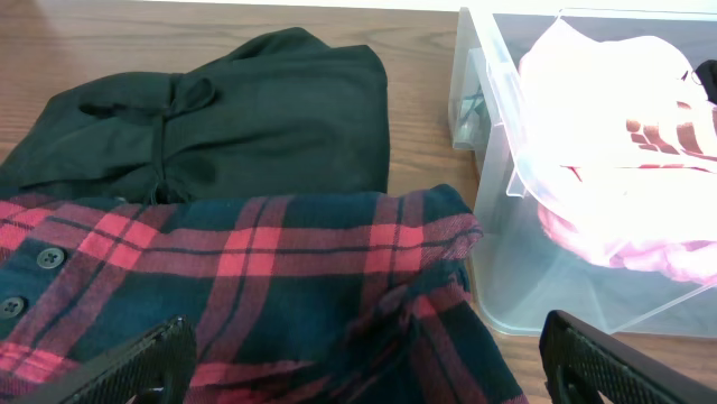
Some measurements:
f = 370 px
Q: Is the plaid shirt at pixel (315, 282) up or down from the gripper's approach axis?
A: Down.
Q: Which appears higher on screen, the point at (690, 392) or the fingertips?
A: The fingertips.
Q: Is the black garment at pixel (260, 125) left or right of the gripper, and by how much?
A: Left 0.073 m.
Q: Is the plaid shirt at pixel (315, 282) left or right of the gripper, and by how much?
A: Left 0.022 m.
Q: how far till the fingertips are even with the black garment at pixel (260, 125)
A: 0.192 m.
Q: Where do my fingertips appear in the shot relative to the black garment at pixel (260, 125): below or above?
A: Below.
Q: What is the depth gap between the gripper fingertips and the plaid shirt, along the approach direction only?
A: 0.073 m.
